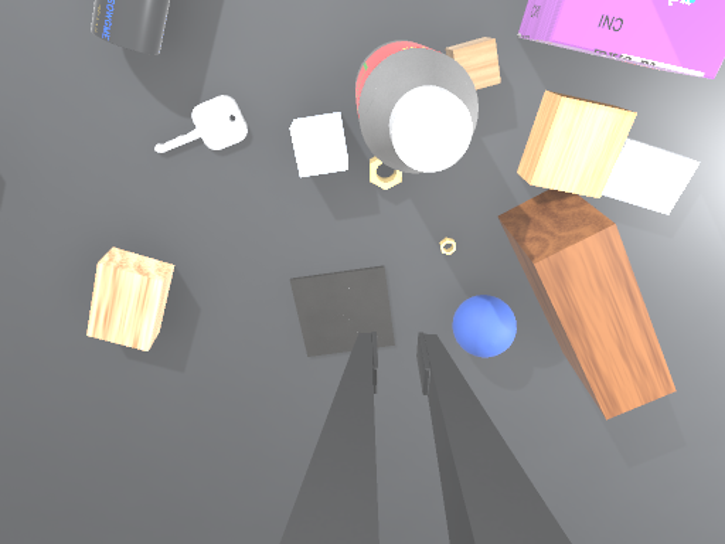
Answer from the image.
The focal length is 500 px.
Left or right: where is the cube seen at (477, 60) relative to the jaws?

right

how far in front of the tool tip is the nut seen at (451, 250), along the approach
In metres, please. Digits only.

0.205

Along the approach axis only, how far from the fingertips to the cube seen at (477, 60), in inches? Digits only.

7.2

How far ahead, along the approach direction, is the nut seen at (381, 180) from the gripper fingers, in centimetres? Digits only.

19.8

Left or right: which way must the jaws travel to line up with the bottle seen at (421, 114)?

right

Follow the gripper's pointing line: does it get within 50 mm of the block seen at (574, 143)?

no

